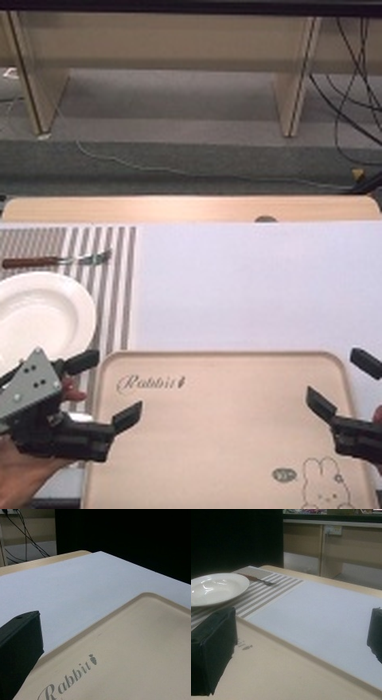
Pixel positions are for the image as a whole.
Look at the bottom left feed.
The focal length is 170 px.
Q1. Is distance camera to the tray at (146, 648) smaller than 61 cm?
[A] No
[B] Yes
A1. B

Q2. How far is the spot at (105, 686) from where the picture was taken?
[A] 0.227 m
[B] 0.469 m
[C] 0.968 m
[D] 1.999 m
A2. A

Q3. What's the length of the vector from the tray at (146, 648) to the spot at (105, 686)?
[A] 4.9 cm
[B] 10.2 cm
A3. B

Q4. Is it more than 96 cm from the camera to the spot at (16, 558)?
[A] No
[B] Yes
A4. B

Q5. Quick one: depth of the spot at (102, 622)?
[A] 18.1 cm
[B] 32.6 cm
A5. B

